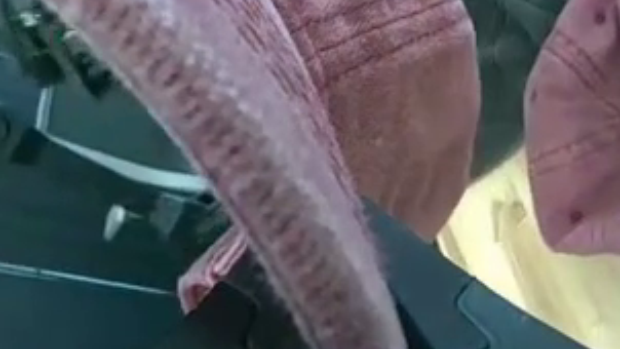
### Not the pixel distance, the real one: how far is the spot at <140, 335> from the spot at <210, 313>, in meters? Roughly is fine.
around 2.72 meters

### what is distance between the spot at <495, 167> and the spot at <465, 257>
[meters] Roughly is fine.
around 0.08 meters

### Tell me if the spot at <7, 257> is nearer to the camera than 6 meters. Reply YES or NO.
YES

